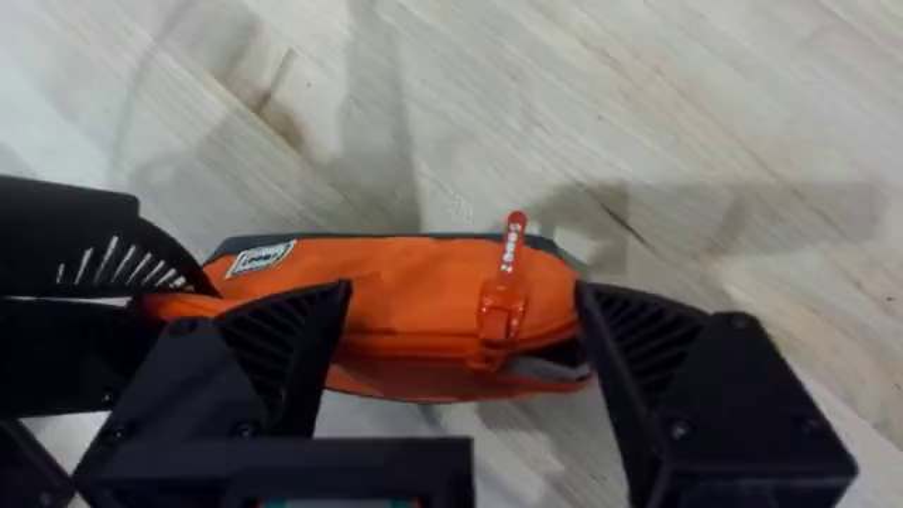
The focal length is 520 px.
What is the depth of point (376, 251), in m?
0.247
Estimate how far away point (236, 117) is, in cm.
32.1
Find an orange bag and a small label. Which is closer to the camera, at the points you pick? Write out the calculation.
Orange bag: at (459, 333), depth ≈ 20.4 cm
Small label: at (258, 258), depth ≈ 27.1 cm
Comparison: 20.4 < 27.1
Answer: orange bag
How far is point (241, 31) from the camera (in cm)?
31.8
